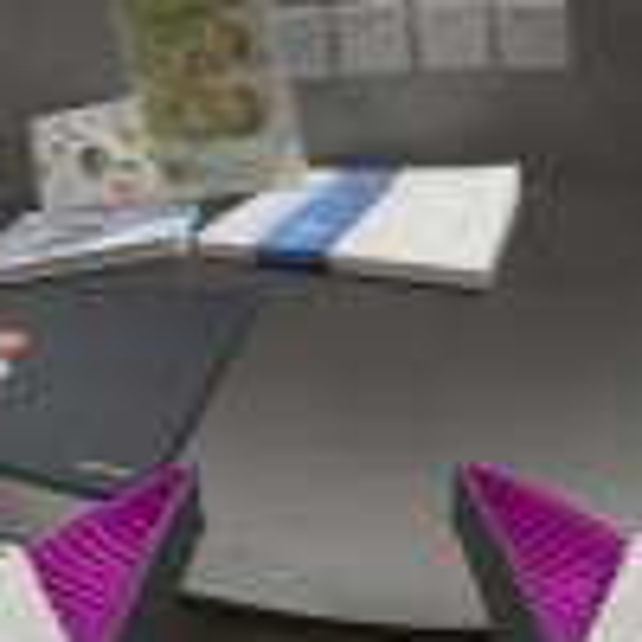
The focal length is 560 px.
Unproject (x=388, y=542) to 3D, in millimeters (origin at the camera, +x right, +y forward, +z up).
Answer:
(34, 265, -111)

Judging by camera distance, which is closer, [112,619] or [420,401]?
[112,619]

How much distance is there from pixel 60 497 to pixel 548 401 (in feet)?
1.01

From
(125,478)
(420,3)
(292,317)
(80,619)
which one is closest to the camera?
(80,619)

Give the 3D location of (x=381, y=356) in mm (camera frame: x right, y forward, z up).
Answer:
(44, 404, -26)

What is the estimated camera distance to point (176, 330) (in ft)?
1.49

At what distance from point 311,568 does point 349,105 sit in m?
0.60

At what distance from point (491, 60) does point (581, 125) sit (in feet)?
0.48

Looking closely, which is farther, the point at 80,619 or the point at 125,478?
the point at 125,478

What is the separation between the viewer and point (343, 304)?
0.47 m

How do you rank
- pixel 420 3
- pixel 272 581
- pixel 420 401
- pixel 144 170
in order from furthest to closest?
pixel 144 170 > pixel 420 3 > pixel 420 401 > pixel 272 581

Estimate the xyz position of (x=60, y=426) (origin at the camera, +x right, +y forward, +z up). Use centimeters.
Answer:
(-18.0, 35.9, -7.8)

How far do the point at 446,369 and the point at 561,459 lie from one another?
0.11 m

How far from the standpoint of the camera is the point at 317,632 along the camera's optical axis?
24.3 cm

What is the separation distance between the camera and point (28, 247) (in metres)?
0.64

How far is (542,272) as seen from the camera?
1.573 feet

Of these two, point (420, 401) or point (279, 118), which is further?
point (279, 118)

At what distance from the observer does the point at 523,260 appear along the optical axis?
502mm

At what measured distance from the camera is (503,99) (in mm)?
649

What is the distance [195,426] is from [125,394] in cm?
6.9

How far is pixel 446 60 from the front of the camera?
636 millimetres

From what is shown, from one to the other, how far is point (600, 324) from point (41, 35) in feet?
2.79

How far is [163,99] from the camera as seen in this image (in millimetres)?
665
